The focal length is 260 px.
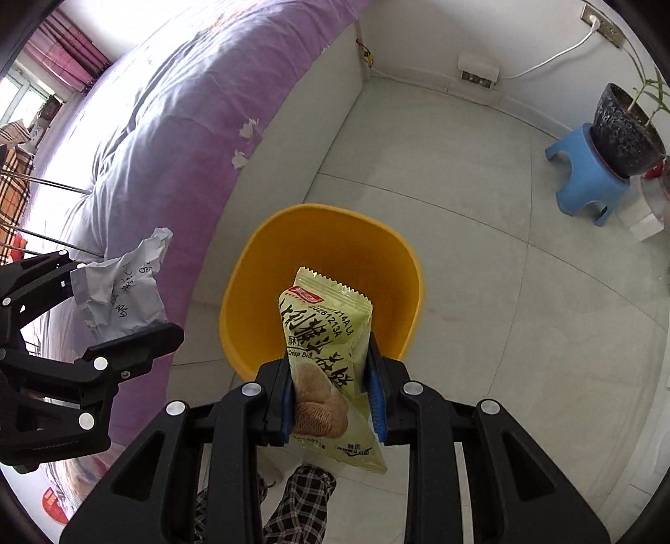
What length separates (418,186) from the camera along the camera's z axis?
0.66 m

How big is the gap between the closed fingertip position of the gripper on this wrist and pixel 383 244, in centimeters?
19.5

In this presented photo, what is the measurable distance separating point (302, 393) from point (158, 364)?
0.33 m

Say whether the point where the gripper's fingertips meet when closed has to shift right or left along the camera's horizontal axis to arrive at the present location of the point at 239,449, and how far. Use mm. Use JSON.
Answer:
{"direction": "left", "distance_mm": 25}

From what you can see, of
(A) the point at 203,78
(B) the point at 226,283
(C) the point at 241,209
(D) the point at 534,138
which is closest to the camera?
(A) the point at 203,78

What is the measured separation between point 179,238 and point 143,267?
214 millimetres

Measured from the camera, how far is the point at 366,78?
2.507 ft

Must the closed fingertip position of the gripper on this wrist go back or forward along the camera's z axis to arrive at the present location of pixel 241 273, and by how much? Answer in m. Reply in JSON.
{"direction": "forward", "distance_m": 0.163}

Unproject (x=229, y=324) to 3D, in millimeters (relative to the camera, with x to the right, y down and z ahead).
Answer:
(-122, 57, 279)

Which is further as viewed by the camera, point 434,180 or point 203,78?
point 434,180

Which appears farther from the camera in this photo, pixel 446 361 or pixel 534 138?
pixel 534 138

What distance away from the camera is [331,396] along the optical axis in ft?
0.28

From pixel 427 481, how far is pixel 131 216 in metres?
0.35

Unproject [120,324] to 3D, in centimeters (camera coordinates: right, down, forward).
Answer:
(-10.6, 2.4, 9.3)

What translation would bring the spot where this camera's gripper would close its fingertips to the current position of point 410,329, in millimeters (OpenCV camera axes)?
(73, 16, 111)

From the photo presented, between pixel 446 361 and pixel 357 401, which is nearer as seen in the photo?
pixel 357 401

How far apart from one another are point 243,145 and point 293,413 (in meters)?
0.36

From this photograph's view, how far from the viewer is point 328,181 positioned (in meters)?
0.71

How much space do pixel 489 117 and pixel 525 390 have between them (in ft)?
2.92

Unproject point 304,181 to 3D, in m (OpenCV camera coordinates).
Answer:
(-0.083, -0.258, 0.673)

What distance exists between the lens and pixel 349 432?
8.6 cm

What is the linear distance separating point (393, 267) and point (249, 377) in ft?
0.73

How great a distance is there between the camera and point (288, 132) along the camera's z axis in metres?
0.51

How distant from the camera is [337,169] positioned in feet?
2.35

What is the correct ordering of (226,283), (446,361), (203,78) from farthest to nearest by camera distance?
(446,361) → (226,283) → (203,78)

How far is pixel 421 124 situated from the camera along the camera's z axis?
705mm

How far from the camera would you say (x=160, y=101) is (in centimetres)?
24.4
